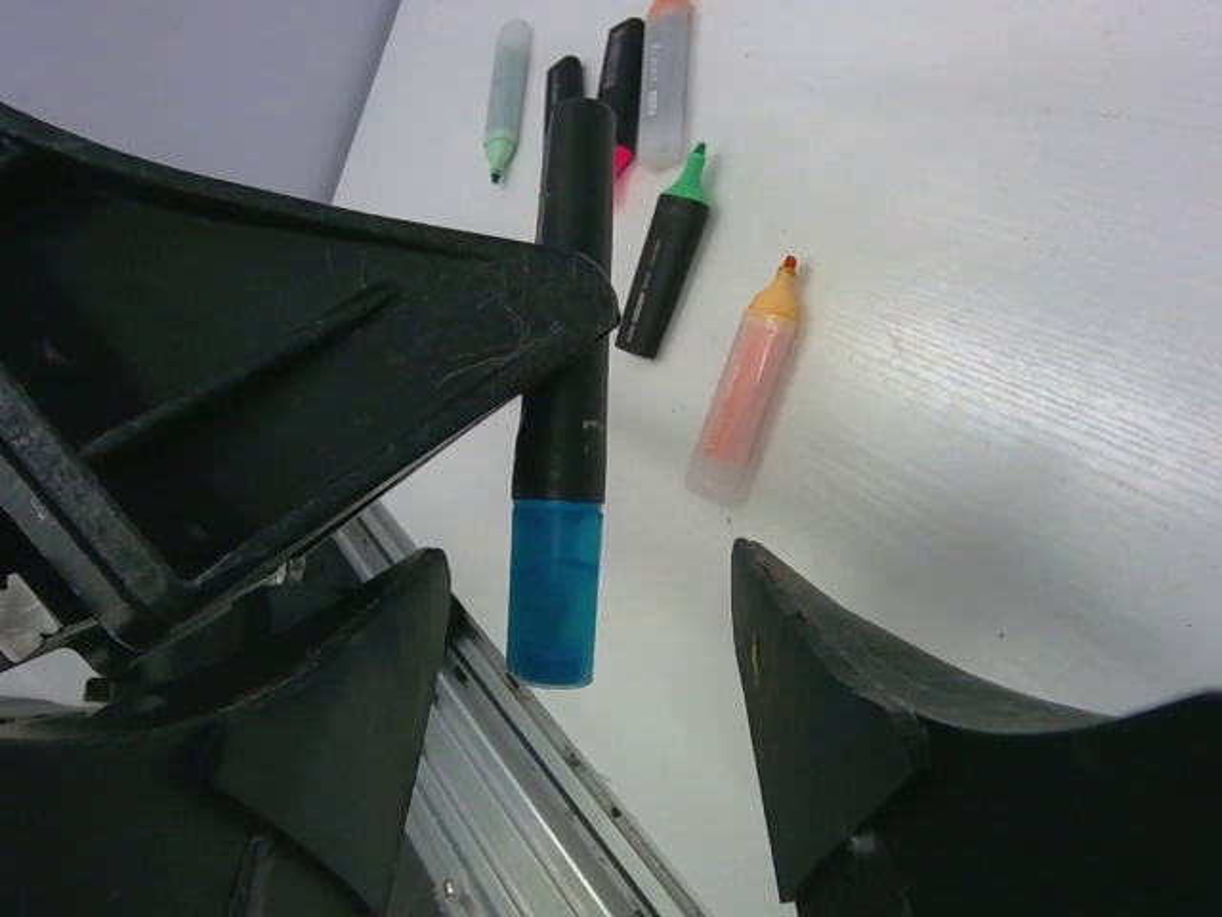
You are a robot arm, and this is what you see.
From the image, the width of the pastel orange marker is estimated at 2.1 centimetres.
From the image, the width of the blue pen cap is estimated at 1.5 centimetres.
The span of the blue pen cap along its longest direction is 3.2 centimetres.
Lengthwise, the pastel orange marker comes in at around 10.2 centimetres.
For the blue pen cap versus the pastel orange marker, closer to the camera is the blue pen cap.
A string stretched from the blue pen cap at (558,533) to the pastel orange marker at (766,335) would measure 19.2 centimetres.
